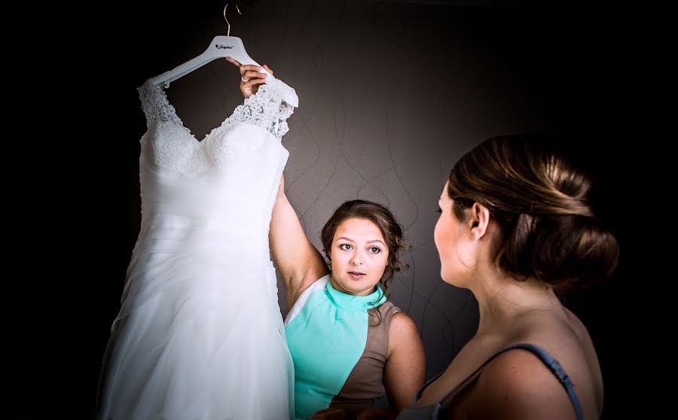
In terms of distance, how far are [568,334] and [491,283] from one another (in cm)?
15

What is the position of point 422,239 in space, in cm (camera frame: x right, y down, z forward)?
(28, 10, 162)

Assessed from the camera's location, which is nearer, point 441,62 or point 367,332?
point 367,332

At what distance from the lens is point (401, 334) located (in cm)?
130

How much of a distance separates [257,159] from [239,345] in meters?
0.45

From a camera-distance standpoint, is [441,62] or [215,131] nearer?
[215,131]

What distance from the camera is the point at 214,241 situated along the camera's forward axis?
3.85ft

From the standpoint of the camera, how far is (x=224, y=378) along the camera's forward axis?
1037 millimetres

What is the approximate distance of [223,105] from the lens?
1659 mm

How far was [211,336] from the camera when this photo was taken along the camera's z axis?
3.51 feet

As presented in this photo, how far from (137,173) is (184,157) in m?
0.50

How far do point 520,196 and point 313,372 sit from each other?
2.52ft

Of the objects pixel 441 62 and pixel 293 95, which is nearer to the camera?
pixel 293 95

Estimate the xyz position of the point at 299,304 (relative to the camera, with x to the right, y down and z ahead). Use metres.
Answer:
(-0.11, 0.27, 1.37)

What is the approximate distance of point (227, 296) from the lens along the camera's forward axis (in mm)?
1124

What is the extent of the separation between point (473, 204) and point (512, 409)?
1.14 feet

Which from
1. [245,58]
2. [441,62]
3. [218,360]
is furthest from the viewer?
[441,62]

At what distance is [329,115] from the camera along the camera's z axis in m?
1.64

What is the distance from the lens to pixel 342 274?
4.33 ft

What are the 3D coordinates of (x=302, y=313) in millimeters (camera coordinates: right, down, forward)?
(-103, 292, 1343)

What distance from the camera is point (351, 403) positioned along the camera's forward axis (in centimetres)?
126

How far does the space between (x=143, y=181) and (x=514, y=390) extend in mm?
1042

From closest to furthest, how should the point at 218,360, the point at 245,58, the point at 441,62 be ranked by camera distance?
the point at 218,360
the point at 245,58
the point at 441,62
